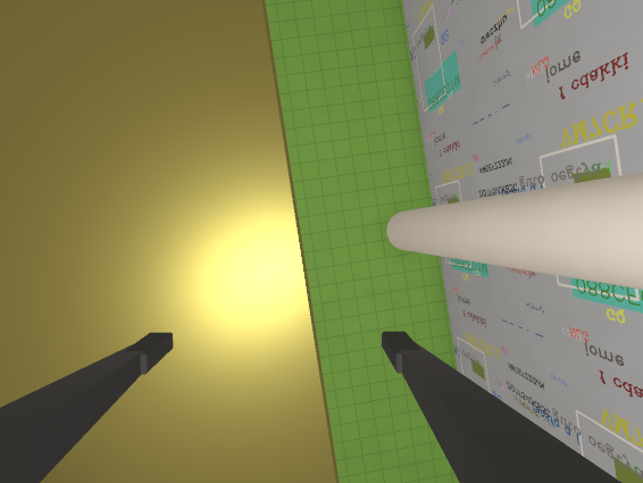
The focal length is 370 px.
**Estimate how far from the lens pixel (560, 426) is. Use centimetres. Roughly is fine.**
55 cm

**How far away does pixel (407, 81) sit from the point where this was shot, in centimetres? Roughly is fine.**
85 cm

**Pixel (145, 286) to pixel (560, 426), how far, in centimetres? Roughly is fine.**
60 cm

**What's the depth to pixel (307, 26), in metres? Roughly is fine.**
0.82 m

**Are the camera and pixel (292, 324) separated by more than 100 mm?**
yes

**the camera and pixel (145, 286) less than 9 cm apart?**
no

